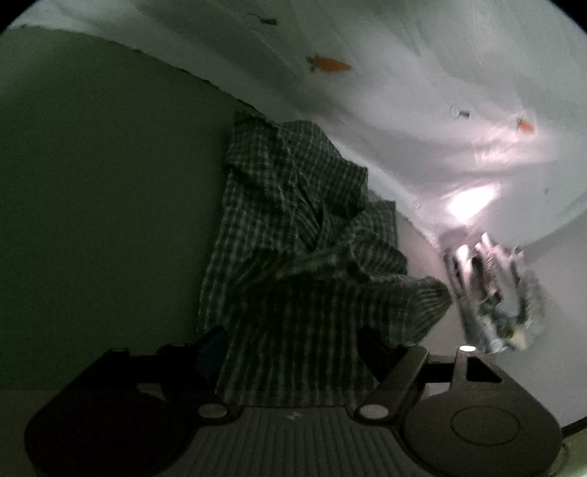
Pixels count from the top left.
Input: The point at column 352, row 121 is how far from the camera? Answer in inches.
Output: 18.1 inches
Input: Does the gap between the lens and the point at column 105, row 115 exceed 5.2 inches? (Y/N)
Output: Y
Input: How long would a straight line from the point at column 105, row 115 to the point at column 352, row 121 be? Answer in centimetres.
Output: 41.2 centimetres
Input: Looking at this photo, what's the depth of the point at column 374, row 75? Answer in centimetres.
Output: 37.2 centimetres
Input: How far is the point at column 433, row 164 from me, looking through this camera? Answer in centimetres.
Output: 52.7 centimetres
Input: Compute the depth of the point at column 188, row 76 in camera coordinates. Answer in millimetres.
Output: 363 millimetres
